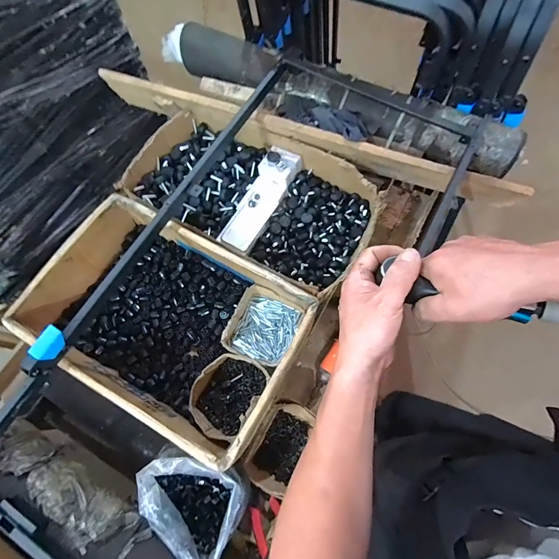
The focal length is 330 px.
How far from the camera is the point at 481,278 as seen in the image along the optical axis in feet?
1.011

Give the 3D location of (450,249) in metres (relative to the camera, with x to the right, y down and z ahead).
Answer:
(0.175, -0.031, 0.338)

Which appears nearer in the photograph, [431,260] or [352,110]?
[431,260]

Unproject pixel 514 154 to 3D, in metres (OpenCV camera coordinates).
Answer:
(0.528, -0.282, 0.742)

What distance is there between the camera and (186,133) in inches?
35.27

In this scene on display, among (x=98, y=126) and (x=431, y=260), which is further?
(x=98, y=126)

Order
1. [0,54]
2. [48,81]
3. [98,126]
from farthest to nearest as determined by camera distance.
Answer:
[98,126] → [48,81] → [0,54]

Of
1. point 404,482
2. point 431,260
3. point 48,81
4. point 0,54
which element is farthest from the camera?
point 48,81

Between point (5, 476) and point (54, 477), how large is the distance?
0.078m

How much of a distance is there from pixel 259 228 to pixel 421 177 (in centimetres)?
41.2

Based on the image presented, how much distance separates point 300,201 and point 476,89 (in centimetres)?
47.3

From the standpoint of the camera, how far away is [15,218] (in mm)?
1232

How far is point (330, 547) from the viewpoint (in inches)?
11.78

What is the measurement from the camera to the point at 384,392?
137.9 cm

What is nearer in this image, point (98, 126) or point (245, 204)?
point (245, 204)

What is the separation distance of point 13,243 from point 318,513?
149.1cm

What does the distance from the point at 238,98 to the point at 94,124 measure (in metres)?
0.703

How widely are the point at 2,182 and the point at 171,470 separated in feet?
3.757

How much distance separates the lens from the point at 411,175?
0.818 metres

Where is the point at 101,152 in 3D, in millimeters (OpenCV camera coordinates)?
(-737, -525, 1364)

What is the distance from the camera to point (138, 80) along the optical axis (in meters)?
0.840

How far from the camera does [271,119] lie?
0.796 metres

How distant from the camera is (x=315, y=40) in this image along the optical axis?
1.168 m
